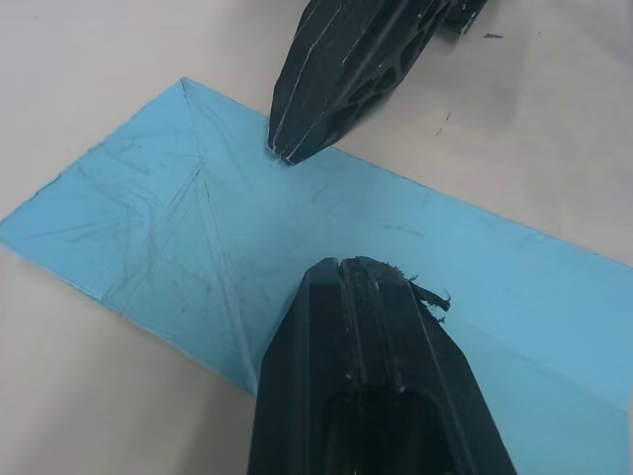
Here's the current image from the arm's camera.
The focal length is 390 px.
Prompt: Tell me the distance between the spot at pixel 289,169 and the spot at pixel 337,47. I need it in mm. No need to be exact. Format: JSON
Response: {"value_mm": 33}

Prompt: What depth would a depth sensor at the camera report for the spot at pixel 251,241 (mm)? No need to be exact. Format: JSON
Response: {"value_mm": 99}

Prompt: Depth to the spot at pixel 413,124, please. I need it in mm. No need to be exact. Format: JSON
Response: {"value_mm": 121}

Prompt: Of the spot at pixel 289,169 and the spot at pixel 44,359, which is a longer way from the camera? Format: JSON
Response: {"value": "spot at pixel 289,169"}

